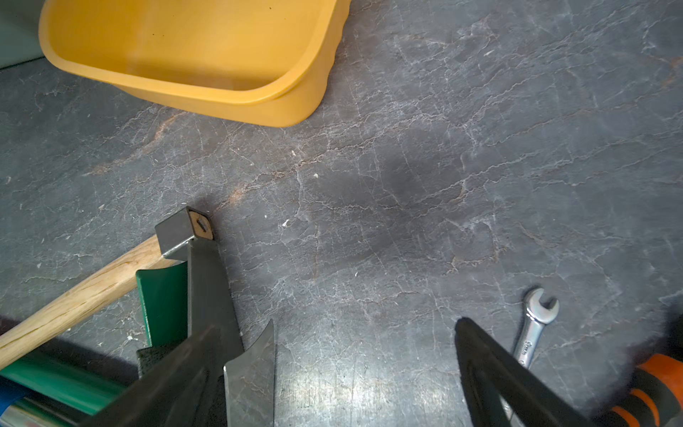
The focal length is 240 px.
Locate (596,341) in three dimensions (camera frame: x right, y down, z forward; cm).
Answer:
(17.7, 8.6, 16.2)

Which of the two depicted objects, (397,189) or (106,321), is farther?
(106,321)

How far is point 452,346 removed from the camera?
176 mm

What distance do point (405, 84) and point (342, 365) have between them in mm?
225

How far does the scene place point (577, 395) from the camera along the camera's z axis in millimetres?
159

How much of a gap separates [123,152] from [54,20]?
4.18 inches

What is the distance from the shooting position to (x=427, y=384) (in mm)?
175

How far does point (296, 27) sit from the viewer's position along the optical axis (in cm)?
23.6

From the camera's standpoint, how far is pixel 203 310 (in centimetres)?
17.5

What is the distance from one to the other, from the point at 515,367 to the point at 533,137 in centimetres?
18.4

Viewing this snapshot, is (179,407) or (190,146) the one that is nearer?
(179,407)

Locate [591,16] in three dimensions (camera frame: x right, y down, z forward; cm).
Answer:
(20.9, -14.4, 19.4)

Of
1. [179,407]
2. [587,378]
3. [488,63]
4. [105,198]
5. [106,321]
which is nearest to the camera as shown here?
[179,407]

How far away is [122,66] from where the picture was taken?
0.24 metres

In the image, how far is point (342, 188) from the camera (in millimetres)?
208

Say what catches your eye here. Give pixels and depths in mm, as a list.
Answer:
- small wrench [533, 325]: 167 mm

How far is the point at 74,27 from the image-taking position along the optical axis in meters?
0.20

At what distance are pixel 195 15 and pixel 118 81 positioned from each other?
14.0cm
